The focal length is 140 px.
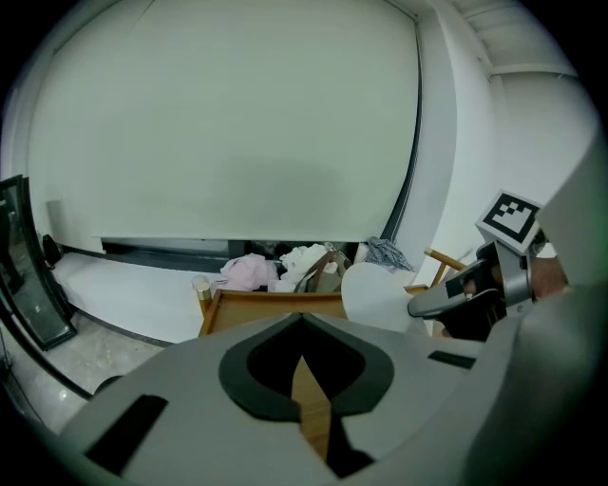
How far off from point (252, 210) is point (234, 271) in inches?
10.70

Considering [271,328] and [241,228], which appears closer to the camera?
[271,328]

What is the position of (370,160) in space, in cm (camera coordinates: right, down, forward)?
(34.9, -40.7, 59.8)

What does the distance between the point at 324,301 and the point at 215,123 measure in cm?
67.0

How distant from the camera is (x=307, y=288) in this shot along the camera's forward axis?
564mm

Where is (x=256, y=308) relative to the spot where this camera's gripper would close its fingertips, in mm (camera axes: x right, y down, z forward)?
(-88, 65, 135)

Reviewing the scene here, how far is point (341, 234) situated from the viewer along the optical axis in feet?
2.47

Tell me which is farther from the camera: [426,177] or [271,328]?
[426,177]

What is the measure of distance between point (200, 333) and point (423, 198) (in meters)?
0.99

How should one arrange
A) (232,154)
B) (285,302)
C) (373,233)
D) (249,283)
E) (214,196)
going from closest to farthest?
(285,302), (232,154), (214,196), (249,283), (373,233)

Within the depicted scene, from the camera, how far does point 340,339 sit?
6.6 centimetres

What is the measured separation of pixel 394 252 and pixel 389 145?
56.1 centimetres

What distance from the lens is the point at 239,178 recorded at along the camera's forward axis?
1.623 ft

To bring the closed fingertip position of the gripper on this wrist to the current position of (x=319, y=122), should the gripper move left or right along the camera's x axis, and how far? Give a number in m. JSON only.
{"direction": "right", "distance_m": 0.073}

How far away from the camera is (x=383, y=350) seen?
53 mm

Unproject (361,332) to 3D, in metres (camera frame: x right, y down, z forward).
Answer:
(0.036, 0.052, 0.072)

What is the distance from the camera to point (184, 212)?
47.8 cm

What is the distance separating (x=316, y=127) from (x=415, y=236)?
2.398 feet

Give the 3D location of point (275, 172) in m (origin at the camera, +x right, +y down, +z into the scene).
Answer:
(-0.092, -0.282, 0.522)

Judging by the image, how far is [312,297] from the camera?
289 mm

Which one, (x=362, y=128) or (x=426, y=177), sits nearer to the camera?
(x=362, y=128)

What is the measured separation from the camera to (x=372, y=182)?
65.7 cm

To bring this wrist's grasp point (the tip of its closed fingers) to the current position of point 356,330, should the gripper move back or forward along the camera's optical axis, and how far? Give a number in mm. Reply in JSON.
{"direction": "back", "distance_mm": 35}

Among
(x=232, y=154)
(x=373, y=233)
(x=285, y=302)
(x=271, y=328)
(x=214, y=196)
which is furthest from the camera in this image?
(x=373, y=233)

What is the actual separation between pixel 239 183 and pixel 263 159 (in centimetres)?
12.8

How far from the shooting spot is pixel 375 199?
0.71m

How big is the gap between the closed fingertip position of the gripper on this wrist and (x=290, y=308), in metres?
0.17
